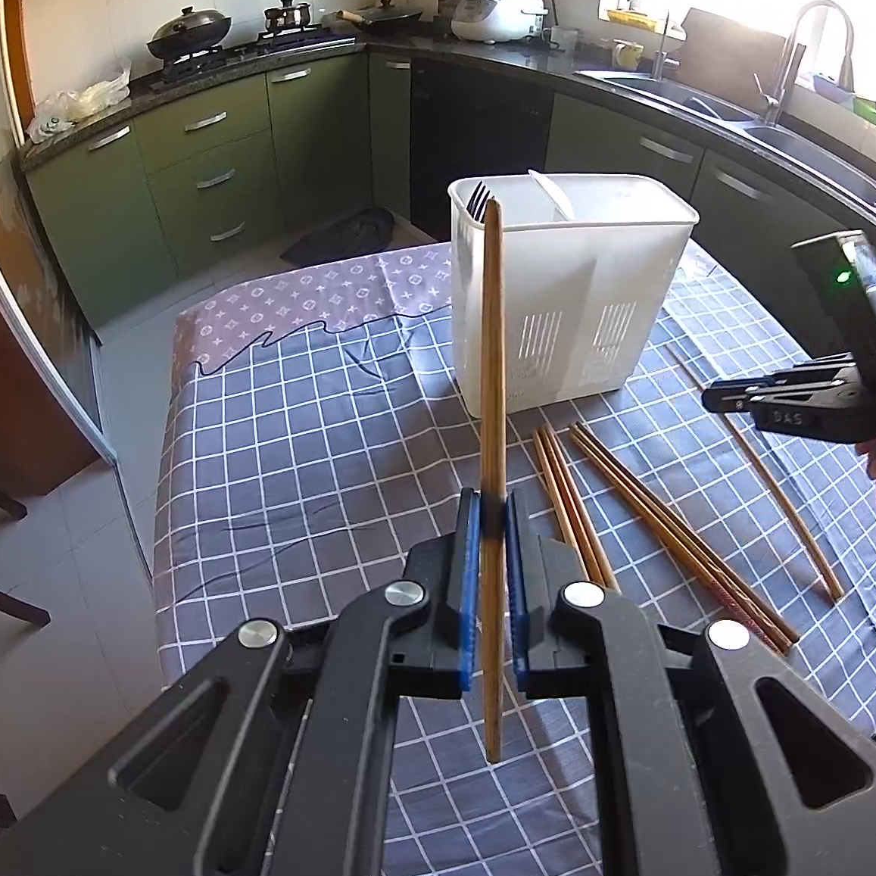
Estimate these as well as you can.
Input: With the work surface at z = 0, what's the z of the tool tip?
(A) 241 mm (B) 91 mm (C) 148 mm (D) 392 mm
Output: C
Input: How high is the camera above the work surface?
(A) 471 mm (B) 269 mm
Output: B
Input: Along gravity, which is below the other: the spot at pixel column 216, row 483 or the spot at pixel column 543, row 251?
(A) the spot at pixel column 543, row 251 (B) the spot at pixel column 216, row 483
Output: B
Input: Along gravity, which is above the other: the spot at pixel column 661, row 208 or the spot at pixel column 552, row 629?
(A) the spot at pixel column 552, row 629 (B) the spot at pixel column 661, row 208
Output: A
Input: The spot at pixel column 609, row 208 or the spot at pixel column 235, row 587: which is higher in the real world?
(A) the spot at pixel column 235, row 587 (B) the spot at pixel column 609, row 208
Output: B
